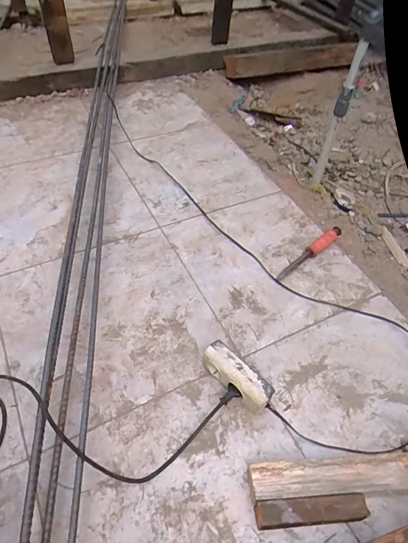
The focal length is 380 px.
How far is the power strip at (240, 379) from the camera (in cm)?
66.9
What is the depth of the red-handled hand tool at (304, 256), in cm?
90.4
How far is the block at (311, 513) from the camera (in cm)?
55.3
